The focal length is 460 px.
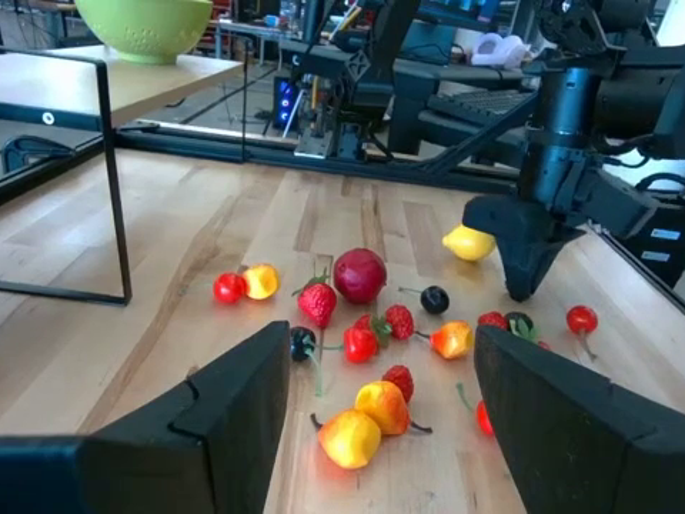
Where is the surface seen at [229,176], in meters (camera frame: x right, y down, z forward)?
(-0.159, -0.113, 0.648)

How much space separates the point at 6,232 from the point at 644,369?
1.984 feet

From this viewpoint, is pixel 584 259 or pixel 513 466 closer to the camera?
pixel 513 466

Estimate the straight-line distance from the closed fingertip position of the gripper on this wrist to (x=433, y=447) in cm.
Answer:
21.1

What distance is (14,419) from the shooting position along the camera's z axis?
0.881ft

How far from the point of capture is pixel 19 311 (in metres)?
0.35

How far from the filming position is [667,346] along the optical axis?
0.43m

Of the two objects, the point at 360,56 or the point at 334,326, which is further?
the point at 360,56

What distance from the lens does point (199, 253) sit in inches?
18.15

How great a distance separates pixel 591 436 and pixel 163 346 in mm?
323

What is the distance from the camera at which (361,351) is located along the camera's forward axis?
1.124ft

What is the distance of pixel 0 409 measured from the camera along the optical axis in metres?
0.27

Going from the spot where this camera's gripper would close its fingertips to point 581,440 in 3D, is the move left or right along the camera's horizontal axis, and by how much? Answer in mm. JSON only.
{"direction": "right", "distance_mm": 25}

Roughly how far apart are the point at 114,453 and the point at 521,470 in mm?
73

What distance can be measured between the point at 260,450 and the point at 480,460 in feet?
0.81

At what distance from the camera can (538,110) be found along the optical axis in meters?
0.40

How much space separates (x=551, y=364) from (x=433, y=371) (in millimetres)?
280

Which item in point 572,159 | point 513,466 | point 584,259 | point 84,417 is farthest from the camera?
point 584,259

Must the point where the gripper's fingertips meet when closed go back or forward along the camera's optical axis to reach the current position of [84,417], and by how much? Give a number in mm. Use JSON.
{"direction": "forward", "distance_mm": 166}

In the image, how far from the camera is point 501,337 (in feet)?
0.32

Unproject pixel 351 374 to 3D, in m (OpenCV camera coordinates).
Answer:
(0.007, 0.086, 0.338)

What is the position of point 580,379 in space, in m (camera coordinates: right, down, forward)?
(0.039, 0.020, 0.075)

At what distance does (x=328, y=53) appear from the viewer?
0.68m

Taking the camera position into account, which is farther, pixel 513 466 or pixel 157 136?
pixel 157 136

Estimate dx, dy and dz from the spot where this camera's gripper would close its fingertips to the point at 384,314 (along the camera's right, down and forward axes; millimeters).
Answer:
(26, 30, 289)

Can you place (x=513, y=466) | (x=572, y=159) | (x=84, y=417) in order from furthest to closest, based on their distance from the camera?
(x=572, y=159)
(x=84, y=417)
(x=513, y=466)

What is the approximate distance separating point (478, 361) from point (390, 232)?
18.10 inches
